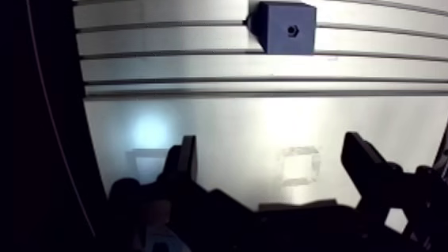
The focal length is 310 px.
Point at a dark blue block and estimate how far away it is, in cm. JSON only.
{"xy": [282, 21], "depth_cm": 42.1}
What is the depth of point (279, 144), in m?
0.579
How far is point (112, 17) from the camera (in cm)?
47.9
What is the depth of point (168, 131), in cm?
56.0
